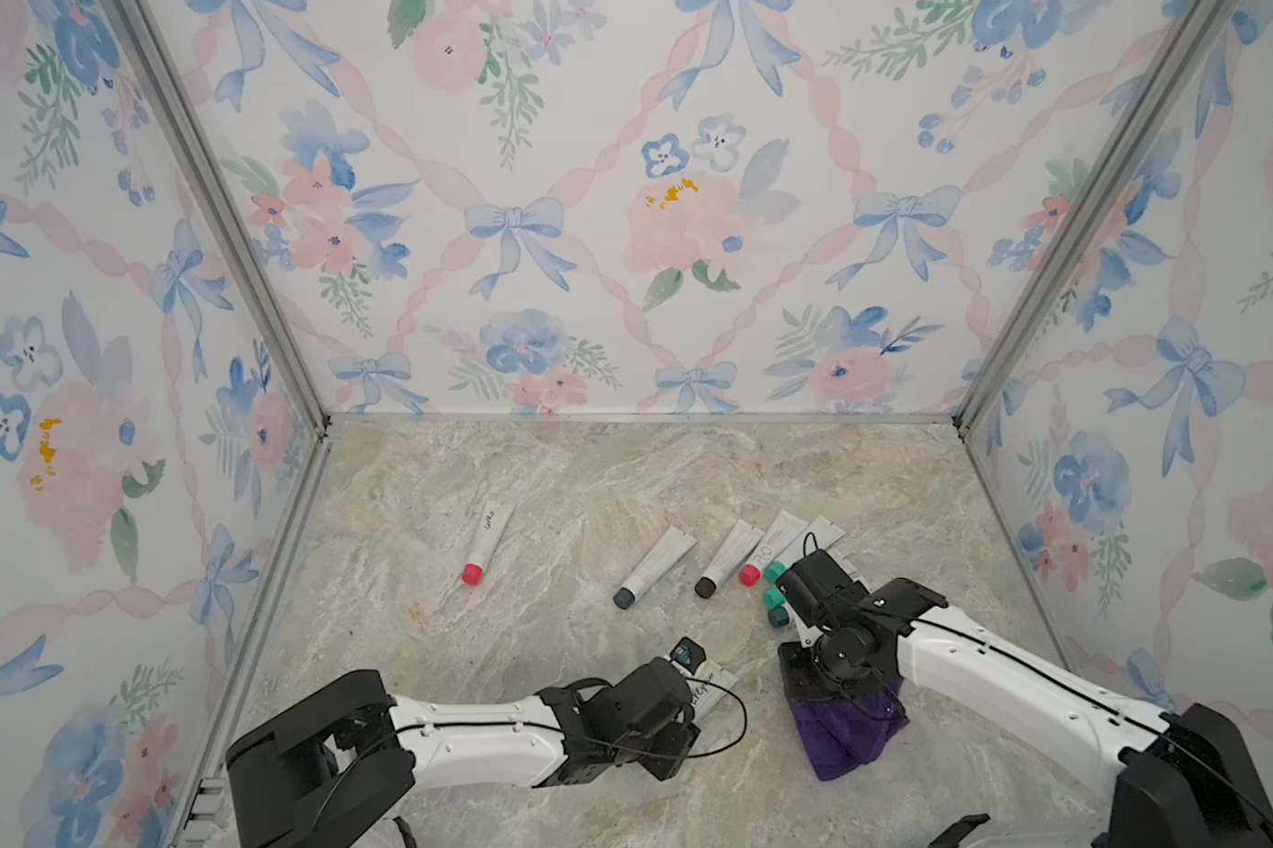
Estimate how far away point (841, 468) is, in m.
1.165
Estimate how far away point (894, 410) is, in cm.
126.1
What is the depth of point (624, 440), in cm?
120.6
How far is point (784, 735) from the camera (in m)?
0.879
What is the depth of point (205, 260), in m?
0.936
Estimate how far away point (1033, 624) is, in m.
0.979
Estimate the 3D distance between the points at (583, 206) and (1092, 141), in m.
0.669
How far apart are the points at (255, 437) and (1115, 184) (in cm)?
127.9
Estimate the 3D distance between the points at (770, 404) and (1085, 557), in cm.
53.7
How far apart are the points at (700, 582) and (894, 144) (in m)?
0.649
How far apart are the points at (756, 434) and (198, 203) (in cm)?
91.4
